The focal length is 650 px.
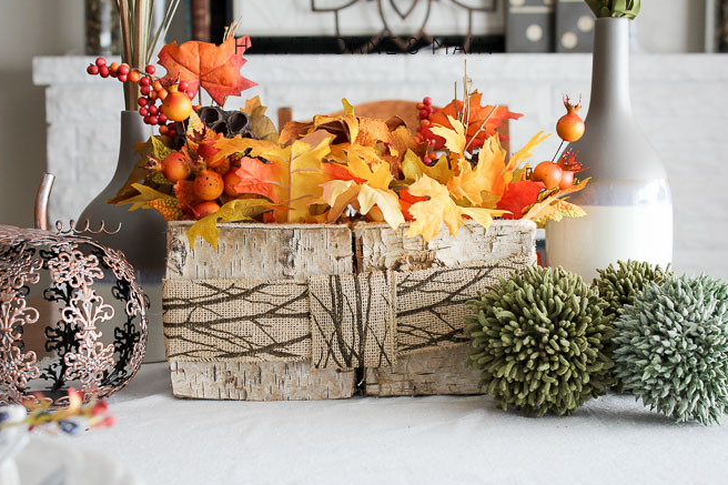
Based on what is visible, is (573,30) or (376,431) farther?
(573,30)

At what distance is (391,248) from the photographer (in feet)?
1.76

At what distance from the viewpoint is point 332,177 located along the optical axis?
1.67 ft

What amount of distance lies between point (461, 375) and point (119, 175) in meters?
0.40

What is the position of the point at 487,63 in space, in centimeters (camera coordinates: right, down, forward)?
(35, -50, 183)

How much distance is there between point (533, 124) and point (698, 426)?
157cm

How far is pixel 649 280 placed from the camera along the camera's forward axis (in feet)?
1.69

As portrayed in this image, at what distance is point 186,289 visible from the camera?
20.8 inches

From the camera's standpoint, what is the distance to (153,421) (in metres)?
0.47

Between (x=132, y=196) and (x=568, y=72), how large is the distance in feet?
5.08

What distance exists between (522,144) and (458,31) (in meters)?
0.38

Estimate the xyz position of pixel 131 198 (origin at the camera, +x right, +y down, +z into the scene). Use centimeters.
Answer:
(-20, -4, 57)

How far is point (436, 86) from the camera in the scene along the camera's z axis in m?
1.88

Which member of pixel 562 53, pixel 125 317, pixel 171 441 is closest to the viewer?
pixel 171 441

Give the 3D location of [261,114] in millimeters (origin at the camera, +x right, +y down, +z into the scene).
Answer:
(-94, -117, 602)

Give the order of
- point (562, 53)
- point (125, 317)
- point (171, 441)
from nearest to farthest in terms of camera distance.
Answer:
point (171, 441) → point (125, 317) → point (562, 53)

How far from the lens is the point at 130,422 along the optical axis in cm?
47

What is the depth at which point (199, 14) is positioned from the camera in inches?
73.6

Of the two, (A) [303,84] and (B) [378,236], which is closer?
(B) [378,236]

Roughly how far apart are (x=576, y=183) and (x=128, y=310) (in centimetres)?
40

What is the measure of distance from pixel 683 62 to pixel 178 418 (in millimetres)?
1843

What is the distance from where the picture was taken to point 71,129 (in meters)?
1.88

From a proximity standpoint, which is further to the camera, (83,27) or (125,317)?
(83,27)
